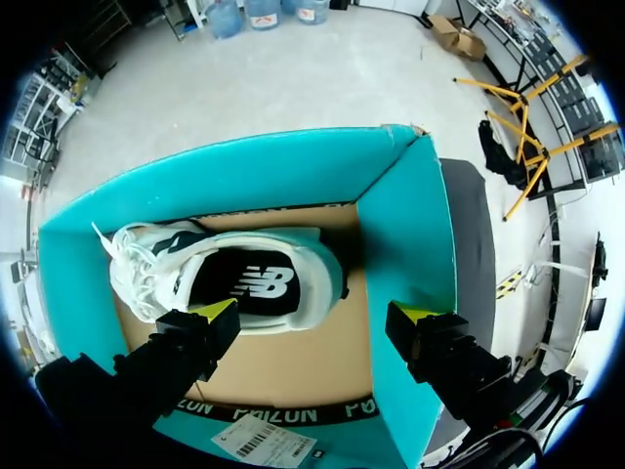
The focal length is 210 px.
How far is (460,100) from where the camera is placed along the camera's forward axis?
260mm

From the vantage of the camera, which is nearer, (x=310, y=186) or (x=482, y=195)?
(x=310, y=186)

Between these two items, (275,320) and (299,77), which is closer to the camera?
(275,320)

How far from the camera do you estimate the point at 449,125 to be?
9.98 inches

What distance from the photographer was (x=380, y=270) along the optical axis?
0.564ft

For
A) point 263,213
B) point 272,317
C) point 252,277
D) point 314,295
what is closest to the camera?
point 314,295

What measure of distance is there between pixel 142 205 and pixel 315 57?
324 millimetres

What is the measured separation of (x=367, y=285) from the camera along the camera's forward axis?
218 mm

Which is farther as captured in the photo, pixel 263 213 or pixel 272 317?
pixel 263 213

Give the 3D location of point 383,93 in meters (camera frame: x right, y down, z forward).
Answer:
(0.104, -0.207, 0.250)

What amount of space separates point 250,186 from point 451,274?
0.127 meters

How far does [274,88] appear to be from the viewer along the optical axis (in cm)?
24.2

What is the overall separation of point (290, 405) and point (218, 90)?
1.542ft

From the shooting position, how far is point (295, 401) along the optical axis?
209 mm

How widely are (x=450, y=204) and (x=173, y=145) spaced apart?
40.2cm

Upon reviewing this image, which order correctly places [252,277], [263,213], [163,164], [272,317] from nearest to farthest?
[163,164], [272,317], [252,277], [263,213]

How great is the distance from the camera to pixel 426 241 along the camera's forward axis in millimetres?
94

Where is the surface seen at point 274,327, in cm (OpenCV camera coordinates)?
(-2.7, 6.6, 12.8)

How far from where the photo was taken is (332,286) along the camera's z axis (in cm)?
11.6

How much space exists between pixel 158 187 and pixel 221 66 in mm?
297

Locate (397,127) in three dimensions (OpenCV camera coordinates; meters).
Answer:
(0.039, -0.047, 0.082)

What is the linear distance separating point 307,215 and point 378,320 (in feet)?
0.440

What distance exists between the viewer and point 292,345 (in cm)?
21.8
